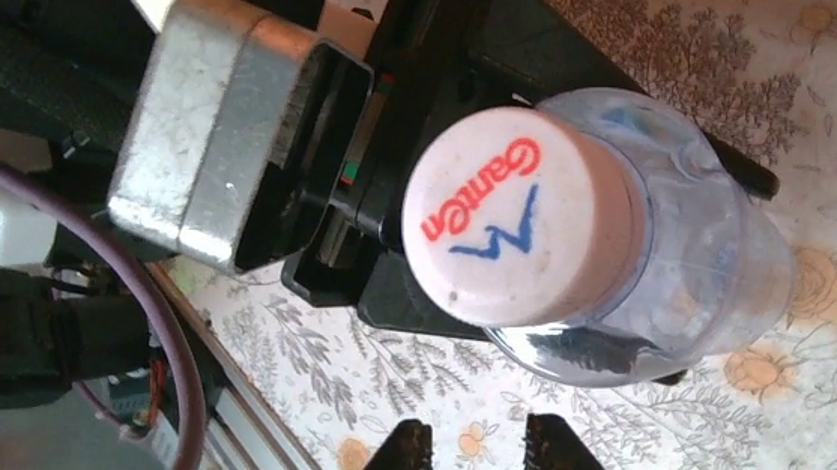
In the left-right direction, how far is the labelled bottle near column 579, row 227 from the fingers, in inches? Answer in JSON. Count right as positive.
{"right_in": 0.5}
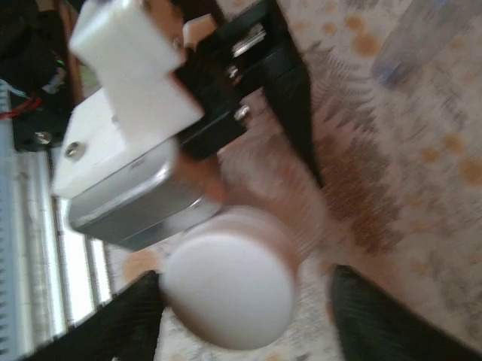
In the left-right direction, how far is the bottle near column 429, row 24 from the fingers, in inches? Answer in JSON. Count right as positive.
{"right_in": 7.2}
